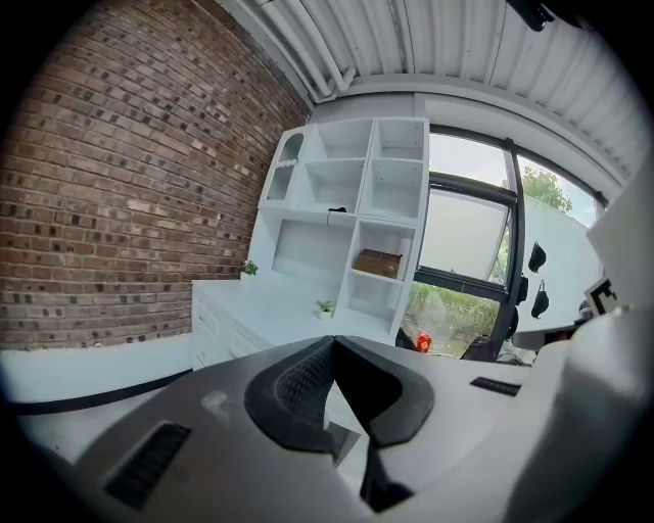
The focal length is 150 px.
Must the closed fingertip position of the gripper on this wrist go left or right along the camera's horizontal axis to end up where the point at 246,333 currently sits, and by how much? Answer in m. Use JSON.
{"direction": "left", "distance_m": 0.293}

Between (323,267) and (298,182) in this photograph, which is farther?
(323,267)

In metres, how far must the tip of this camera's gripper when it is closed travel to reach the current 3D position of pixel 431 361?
0.06

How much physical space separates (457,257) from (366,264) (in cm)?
95.1

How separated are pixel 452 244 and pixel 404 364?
4.638 feet

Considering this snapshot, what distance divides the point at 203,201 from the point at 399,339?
1.57m

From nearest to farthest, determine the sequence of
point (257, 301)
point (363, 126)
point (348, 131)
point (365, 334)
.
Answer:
point (365, 334) < point (257, 301) < point (363, 126) < point (348, 131)

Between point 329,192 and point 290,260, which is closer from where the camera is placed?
point 329,192

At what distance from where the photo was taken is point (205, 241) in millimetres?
797

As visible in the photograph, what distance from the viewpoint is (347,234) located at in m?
1.02

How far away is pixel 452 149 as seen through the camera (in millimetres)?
1050

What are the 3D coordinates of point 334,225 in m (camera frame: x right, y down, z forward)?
(0.028, -0.250, 1.043)

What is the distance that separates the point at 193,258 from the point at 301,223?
0.78m

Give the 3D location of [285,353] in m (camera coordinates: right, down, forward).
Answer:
(-0.026, 0.053, 0.079)

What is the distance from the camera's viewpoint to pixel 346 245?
1.02 m

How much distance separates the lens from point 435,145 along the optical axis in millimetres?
1112

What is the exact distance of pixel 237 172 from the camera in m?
0.86

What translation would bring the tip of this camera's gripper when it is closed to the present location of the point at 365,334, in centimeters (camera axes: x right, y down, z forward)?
(13.6, 24.9, 48.6)

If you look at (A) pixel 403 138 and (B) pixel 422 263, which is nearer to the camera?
(A) pixel 403 138

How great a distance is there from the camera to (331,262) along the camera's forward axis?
1056mm

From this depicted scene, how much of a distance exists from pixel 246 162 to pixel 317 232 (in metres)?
0.72

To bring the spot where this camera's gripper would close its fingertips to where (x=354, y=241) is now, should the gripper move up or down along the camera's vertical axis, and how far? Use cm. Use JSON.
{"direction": "up", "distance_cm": 14.6}

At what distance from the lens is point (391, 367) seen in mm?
64

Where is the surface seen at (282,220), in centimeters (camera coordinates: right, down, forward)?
(-39.2, -33.9, 120.8)

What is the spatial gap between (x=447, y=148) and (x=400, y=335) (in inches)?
68.65

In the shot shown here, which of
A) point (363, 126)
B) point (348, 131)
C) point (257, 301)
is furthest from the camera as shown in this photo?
point (348, 131)

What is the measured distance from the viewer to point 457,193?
1.04 metres
